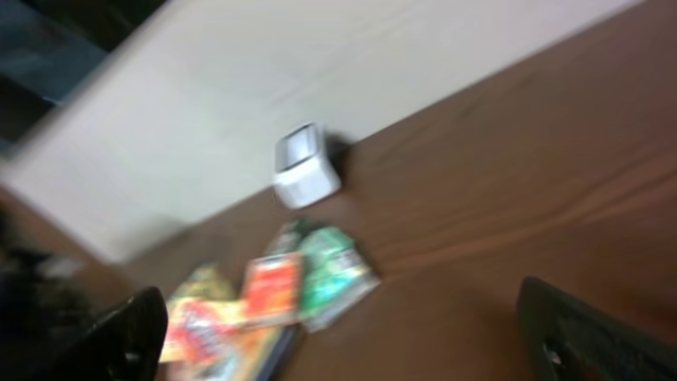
Of the spot at (447, 70) and the spot at (459, 288), the camera is farther from the spot at (447, 70).
Looking at the spot at (200, 291) and the spot at (660, 260), what sits nearer the lens is the spot at (660, 260).
The estimated depth of the spot at (236, 100) from the camera is 62.1 centimeters.
